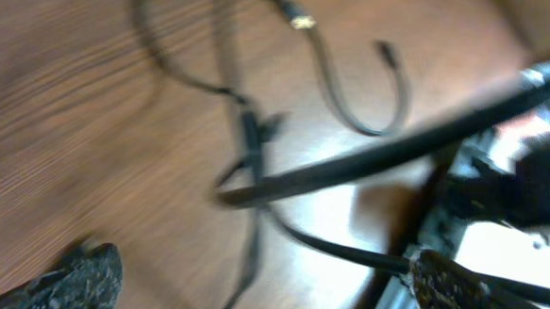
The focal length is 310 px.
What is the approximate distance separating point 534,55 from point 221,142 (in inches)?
31.37

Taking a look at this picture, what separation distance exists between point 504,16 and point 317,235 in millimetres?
687

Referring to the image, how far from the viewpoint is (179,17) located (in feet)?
0.969

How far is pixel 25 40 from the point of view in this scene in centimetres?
23.1

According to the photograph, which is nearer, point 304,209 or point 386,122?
point 304,209

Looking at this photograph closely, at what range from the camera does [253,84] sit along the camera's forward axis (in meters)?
0.320

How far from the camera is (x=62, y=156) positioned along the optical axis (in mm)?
227

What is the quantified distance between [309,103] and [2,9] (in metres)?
0.279

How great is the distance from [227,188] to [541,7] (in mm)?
815

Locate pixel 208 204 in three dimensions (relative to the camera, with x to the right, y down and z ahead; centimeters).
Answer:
(-6.0, 4.5, 27.2)

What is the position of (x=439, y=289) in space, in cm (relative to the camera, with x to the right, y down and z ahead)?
(4.5, 3.7, 8.3)

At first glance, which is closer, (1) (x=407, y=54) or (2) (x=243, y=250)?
(2) (x=243, y=250)

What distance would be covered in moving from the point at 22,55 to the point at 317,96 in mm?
273

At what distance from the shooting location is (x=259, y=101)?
12.59 inches

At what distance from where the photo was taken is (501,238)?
475 millimetres

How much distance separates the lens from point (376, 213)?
366 millimetres

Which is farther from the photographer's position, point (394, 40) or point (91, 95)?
point (394, 40)

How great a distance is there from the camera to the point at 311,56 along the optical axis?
0.367 metres

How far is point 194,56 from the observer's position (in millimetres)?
295

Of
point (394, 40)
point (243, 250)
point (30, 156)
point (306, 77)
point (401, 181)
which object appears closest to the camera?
point (30, 156)

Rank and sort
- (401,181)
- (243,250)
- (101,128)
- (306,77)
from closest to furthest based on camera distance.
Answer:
(101,128) → (243,250) → (306,77) → (401,181)

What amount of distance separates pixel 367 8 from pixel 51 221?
447 mm

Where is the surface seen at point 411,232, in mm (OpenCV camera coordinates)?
(172, 98, 384)
